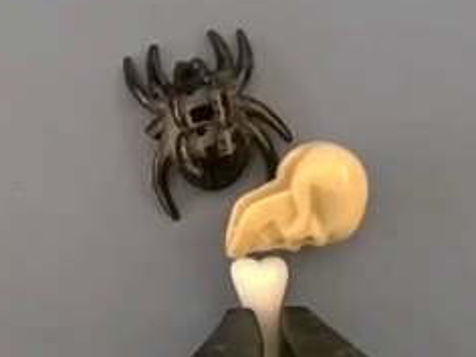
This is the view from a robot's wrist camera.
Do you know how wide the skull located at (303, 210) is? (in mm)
About 15 millimetres.
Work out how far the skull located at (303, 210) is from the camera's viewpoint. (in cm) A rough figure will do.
About 10 centimetres.
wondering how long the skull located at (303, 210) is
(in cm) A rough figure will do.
About 2 centimetres.
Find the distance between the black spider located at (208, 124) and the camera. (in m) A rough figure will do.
About 0.11 metres.
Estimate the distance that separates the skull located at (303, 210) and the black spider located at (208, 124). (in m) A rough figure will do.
About 0.02 metres.
